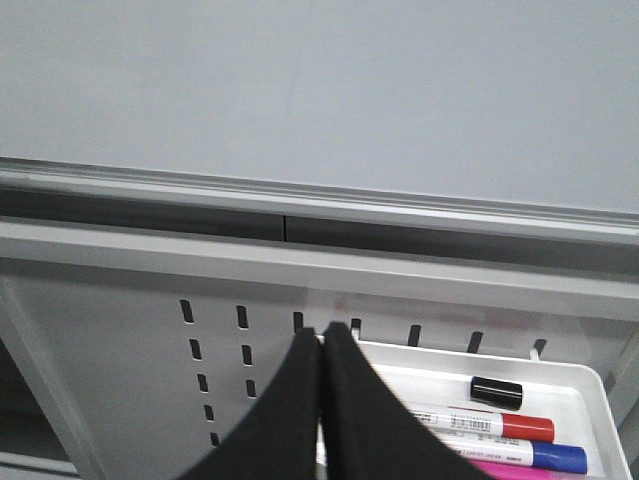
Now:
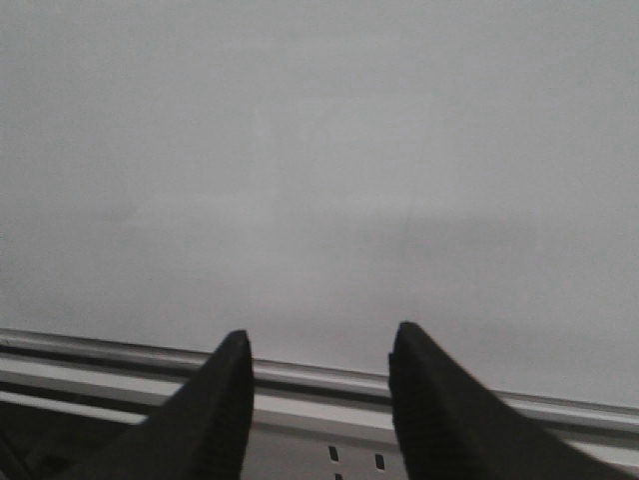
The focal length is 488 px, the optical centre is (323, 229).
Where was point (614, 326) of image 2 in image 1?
[514, 87]
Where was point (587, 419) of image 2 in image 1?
[471, 226]
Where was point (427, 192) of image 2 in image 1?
out of view
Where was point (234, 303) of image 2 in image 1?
[35, 62]
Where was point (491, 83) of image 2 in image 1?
out of view
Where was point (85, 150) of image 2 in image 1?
out of view
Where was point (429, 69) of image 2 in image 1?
out of view
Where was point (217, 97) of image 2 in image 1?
out of view
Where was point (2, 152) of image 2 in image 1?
out of view
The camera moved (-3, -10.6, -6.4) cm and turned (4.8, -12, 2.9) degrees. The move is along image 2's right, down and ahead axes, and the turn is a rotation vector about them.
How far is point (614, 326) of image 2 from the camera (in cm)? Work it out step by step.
In image 1: (514, 87)
Lens distortion: small
With the camera's turn undone = (514, 87) rotated by (-4.8, 12, -2.9) degrees = (631, 104)
Shift in y = 104 - 326 = -222 px
Pixels from centre = 104 - 229 = -125 px
Depth = (focal length · move down - pixels from centre · move ahead) / shift = (488 · (-10.6) - (-125) · (-6.4)) / (-222) = (-5172.8 - 800) / (-222) = -5972.8 / (-222) = 26.9 cm
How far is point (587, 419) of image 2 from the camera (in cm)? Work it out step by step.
In image 1: (471, 226)
Lens distortion: small
With the camera's turn undone = (471, 226) rotated by (-4.8, 12, -2.9) degrees = (593, 258)
Shift in y = 258 - 419 = -161 px
Pixels from centre = 258 - 229 = 29 px
Depth = (focal length · move down - pixels from centre · move ahead) / shift = (488 · (-10.6) - 29 · (-6.4)) / (-161) = (-5172.8 - (-185.6)) / (-161) = -4987.2 / (-161) = 31.0 cm
